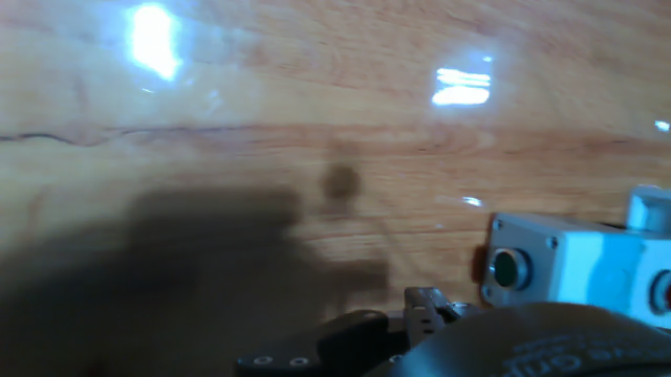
the button seen at (506, 269) distance from viewpoint: 336 millimetres.
measured distance the spot at (233, 163) to the button seen at (506, 269): 202 millimetres.
more distant of the spot at (568, 47) / the spot at (233, 163): The spot at (568, 47).
sensor-to-spot at (302, 116) distance: 303 millimetres.
farther object (the spot at (402, 303) | the spot at (282, 212)): The spot at (402, 303).
